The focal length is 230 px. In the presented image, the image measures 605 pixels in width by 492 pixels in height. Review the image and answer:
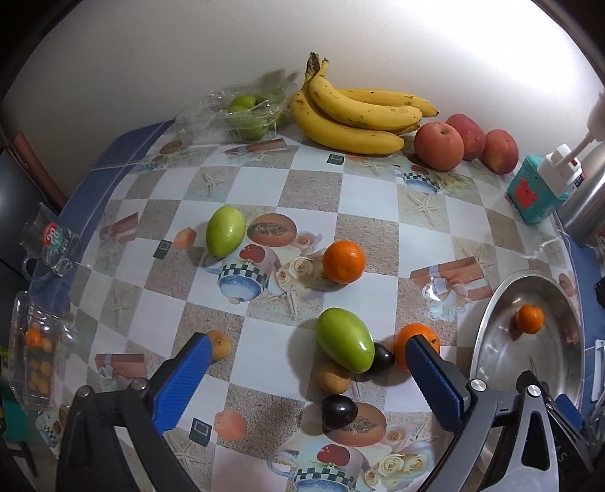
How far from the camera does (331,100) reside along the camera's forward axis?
9.69 inches

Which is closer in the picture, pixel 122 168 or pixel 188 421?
pixel 188 421

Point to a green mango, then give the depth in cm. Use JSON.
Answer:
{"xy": [344, 339], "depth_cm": 15.3}

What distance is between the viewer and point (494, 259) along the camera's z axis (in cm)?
20.9

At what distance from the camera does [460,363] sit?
0.17m

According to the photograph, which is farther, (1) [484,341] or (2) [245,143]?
(2) [245,143]

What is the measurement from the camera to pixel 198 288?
21.6 cm

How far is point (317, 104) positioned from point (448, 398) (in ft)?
1.11

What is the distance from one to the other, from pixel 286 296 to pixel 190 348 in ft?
0.41

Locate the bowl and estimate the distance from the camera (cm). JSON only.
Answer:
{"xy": [492, 341], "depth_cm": 17.2}

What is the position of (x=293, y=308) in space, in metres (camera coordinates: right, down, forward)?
(-0.012, 0.037, 0.203)

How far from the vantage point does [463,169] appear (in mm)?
278

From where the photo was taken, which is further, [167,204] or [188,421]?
[167,204]

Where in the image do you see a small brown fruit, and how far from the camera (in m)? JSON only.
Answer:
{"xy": [219, 343], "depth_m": 0.172}

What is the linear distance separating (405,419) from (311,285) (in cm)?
14.9

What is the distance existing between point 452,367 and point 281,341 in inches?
5.64

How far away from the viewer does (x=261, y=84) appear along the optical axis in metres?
0.33

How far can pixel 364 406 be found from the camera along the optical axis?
0.16m

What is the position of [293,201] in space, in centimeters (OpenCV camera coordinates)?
(-1.4, -7.3, 25.2)

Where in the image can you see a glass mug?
[49, 242]

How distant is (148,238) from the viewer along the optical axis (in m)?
0.25
